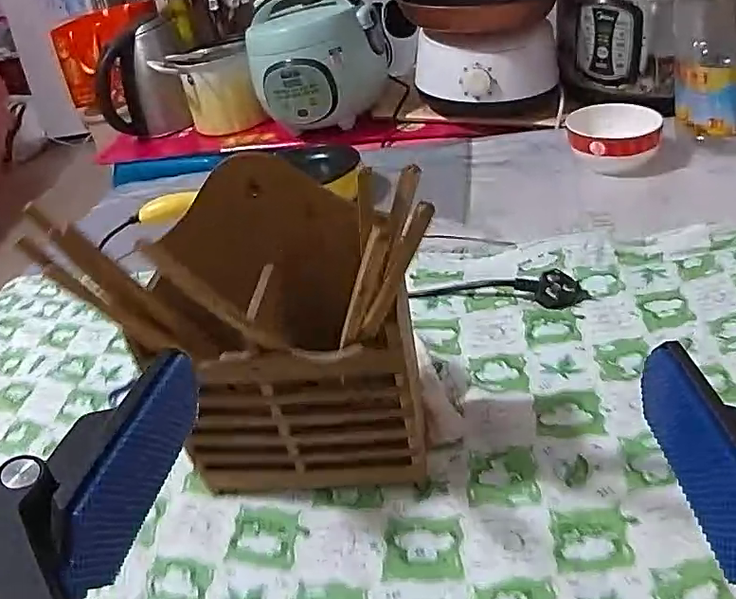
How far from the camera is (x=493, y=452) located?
34.8cm

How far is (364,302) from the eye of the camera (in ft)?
0.84

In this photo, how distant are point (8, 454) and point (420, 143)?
0.66 meters

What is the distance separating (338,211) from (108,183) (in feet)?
6.48

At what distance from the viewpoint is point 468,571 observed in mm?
286

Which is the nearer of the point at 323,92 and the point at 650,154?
the point at 650,154

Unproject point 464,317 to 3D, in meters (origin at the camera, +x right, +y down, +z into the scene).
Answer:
(0.077, 0.015, 0.465)

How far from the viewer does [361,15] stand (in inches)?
31.19

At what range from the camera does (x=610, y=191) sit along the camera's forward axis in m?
0.60

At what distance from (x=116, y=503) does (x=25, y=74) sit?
287.6 centimetres

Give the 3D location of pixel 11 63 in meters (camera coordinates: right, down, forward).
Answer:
(-1.764, -1.037, 2.275)

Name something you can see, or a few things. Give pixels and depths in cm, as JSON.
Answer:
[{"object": "bottle", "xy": [709, 40], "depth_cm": 56.2}, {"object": "green-and-white checked tablecloth", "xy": [515, 580], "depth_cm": 27.4}, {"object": "wooden slatted utensil holder", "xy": [307, 409], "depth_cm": 30.9}, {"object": "red-and-white bowl", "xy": [612, 136], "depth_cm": 60.3}]

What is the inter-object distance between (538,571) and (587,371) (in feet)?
0.53

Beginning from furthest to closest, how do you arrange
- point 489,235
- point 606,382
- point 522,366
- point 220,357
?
point 489,235
point 522,366
point 606,382
point 220,357

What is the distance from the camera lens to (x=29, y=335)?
0.54 m

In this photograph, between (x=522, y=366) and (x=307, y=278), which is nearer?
(x=307, y=278)

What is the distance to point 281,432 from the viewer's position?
0.32m

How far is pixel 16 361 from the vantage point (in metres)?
0.51
